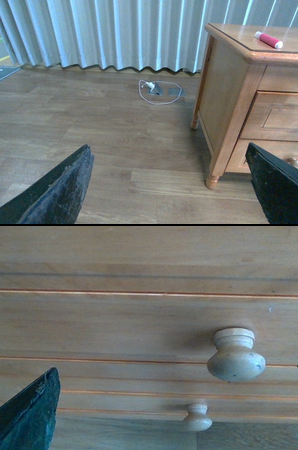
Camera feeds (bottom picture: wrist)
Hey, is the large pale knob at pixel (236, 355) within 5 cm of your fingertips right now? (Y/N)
Y.
